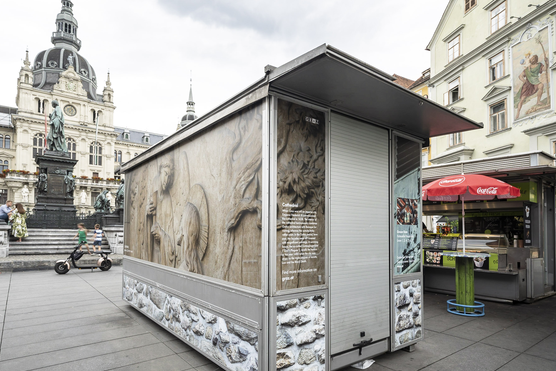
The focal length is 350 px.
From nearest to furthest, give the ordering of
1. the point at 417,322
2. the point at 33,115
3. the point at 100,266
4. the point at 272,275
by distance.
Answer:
the point at 272,275, the point at 417,322, the point at 100,266, the point at 33,115

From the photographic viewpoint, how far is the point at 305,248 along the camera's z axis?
351cm

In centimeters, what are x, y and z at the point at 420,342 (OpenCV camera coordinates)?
(204, 226, 497)

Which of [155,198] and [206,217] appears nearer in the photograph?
[206,217]

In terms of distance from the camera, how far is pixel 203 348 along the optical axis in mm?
4100

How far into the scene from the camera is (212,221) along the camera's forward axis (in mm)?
4086

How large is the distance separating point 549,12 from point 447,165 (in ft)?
48.1

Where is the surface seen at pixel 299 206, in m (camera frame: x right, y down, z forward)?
(0.21, 0.21, 3.47)

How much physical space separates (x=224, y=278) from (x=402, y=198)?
2607 millimetres

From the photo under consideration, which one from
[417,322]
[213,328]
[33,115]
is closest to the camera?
[213,328]

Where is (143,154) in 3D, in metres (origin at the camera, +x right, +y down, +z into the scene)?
(-2.43, -0.55, 6.23)

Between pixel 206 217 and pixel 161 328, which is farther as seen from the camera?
pixel 161 328

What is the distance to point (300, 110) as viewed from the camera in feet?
11.8

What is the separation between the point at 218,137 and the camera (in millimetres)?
4115

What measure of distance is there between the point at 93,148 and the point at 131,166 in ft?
185

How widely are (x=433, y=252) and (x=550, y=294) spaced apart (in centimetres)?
287

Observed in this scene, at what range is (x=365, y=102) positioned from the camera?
152 inches

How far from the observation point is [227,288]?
3.75 meters

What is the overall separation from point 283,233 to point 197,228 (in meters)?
1.48

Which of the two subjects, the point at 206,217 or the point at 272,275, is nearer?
the point at 272,275

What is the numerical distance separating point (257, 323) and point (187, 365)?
1.42 meters

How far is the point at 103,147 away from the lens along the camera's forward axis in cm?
5658

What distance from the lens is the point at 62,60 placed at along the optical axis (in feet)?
187
